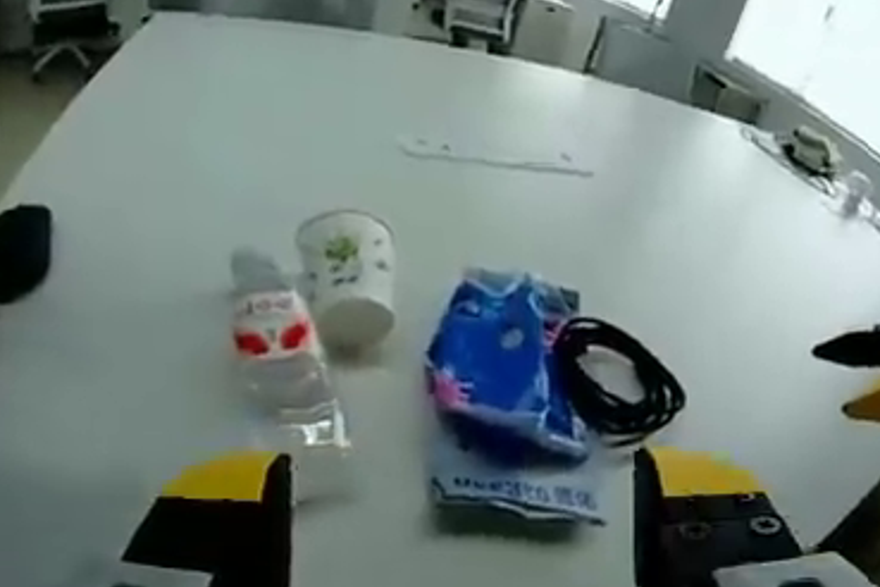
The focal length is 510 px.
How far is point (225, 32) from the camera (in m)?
0.842
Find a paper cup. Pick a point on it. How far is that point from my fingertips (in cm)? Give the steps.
Where the fingertips would meet: pixel (452, 432), depth ~ 12.4 cm
Paper cup: pixel (344, 246), depth ~ 32.9 cm
Ahead = object depth - fingertip depth = 32.9 - 12.4 = 20.5 cm
Right of the fingertips ~ -7.6 cm
Down from the fingertips ~ -4.4 cm
Total distance = sqrt(ahead**2 + right**2 + down**2) = sqrt(20.5**2 + (-7.6)**2 + (-4.4)**2) = 22.3 cm
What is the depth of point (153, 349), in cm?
27.6
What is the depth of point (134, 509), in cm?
19.1
